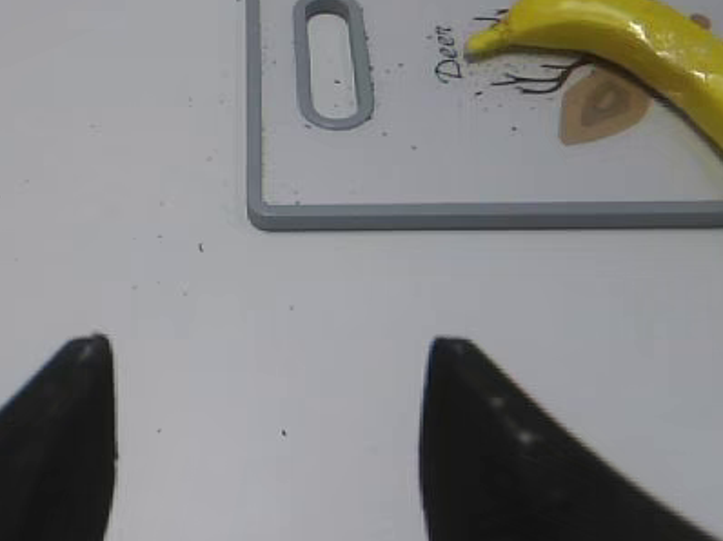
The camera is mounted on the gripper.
State the distance between the gripper fingertips and the board at pixel [395, 169].
About 328 millimetres
